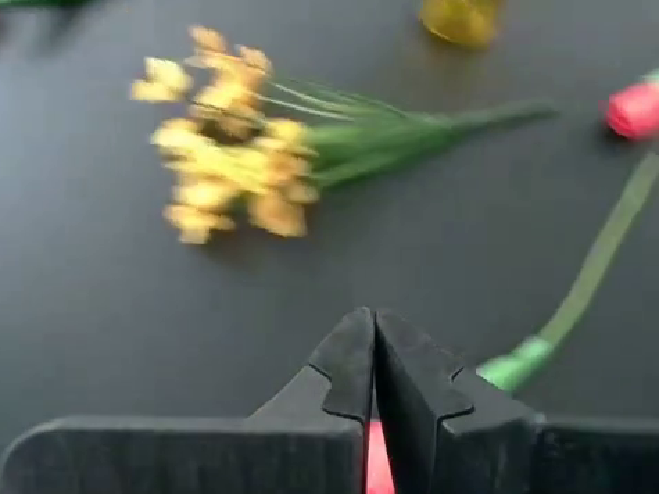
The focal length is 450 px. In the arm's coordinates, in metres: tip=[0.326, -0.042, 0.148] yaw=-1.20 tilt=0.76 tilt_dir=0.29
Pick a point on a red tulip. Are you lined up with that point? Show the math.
Red tulip: at (644, 106)
Going straight down, the gripper lands at: (333, 398)
Gap right in the image ≈ 0.226 m
Gap up in the image ≈ 0.200 m
Image right, in the arm's axes = (cos(yaw), sin(yaw)) = (cos(-1.20), sin(-1.20)) = (0.362, -0.932)
Image up, in the arm's axes = (-sin(yaw), cos(yaw)) = (0.932, 0.362)
Move = gap right · image right + gap up · image up = 0.226 · (0.362, -0.932) + 0.200 · (0.932, 0.362) = (0.268, -0.138) m
New position = tip + move = (0.326, -0.042) + (0.268, -0.138) = (0.594, -0.180) m
Length of the move = √(0.268² + (-0.138)²) = 0.301 m
Lined up (within 0.02 m)? 0.301 ≥ 0.02, so no
